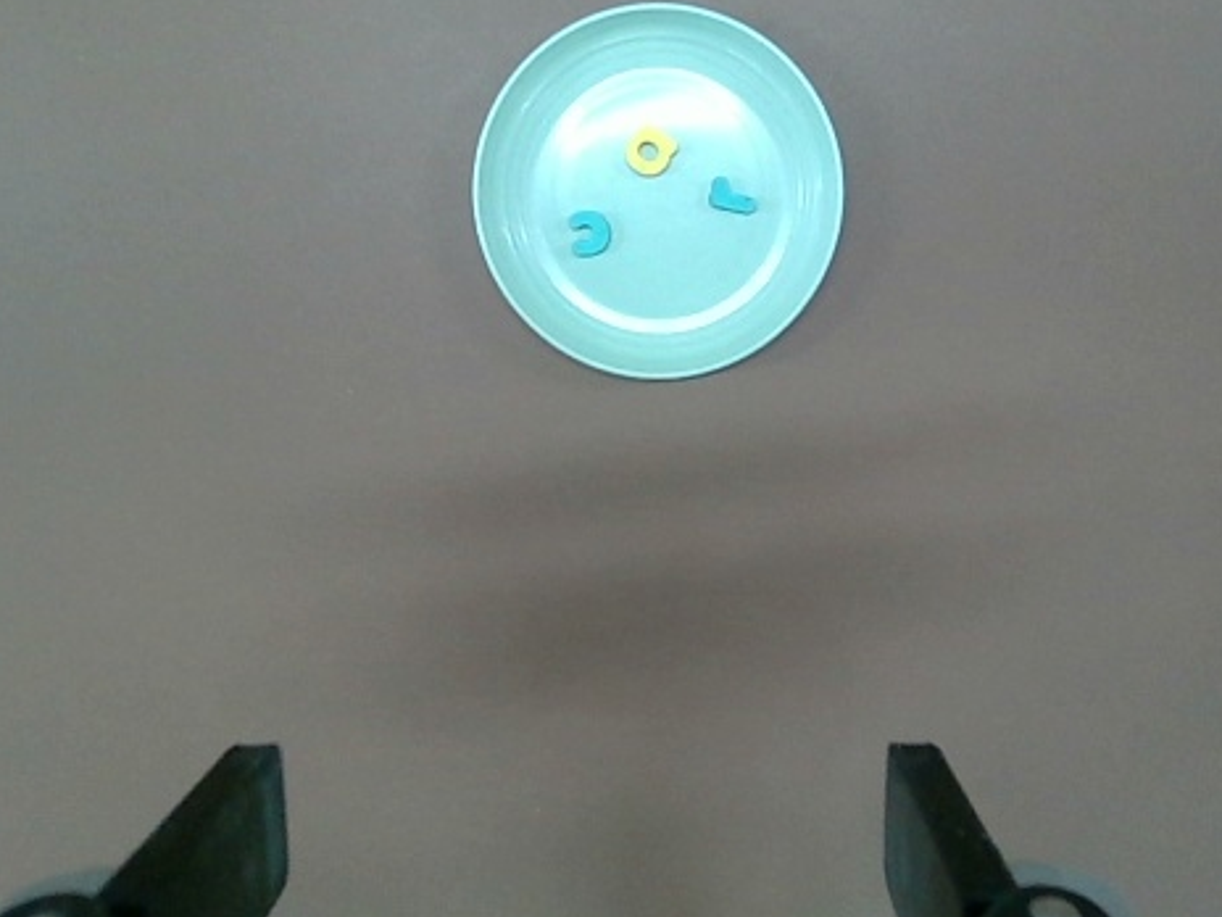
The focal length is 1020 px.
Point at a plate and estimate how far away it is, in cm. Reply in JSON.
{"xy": [659, 177], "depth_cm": 56.1}
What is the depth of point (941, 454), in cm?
59.1
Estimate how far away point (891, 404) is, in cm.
58.6
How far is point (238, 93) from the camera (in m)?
0.559
